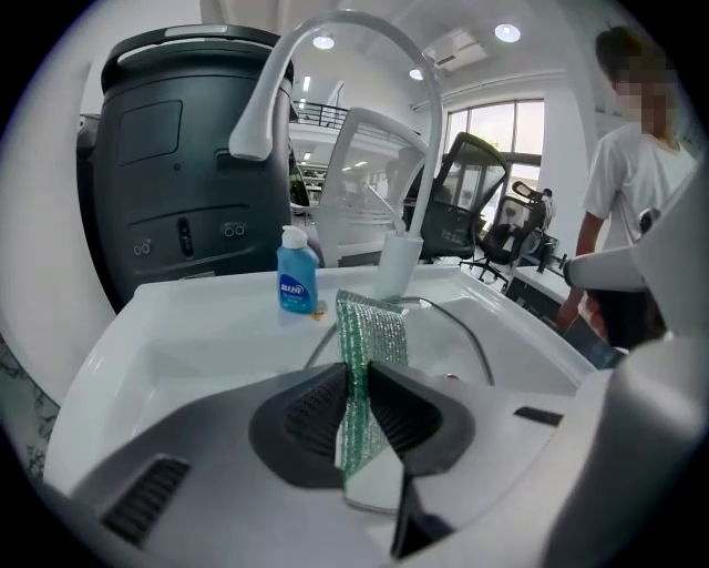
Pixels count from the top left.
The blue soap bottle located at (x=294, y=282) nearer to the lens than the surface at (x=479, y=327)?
yes
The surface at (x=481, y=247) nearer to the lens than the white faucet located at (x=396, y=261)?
no
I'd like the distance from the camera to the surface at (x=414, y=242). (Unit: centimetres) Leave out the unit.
21.3
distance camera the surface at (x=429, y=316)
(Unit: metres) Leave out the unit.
0.256
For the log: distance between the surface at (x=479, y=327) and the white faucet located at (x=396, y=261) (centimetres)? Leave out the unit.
23.1
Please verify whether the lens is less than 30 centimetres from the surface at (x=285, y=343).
yes
